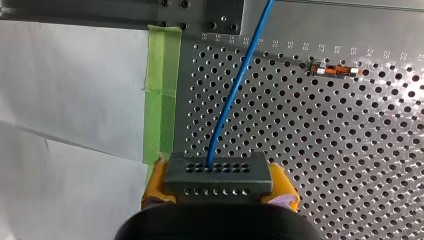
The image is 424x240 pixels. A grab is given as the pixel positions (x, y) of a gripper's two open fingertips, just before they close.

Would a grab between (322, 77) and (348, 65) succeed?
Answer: No

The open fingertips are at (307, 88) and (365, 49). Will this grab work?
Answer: No

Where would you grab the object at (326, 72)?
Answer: [[332, 84], [337, 57]]

